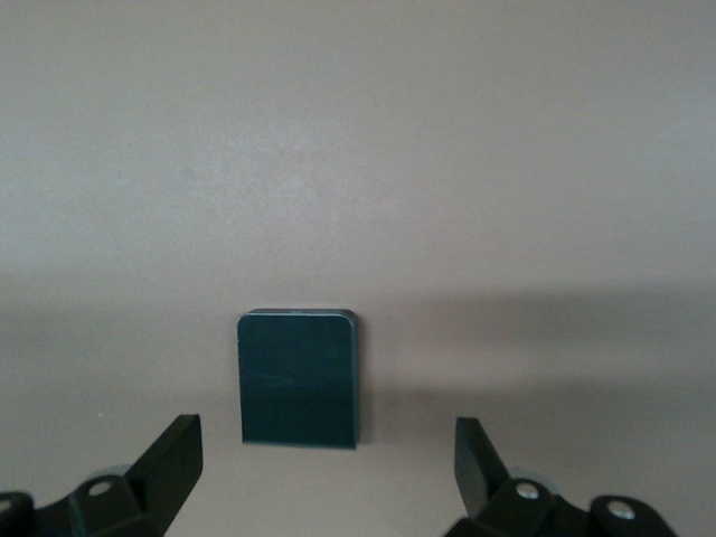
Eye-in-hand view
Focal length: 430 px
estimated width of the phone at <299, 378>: 72 millimeters
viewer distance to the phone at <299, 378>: 258 millimeters
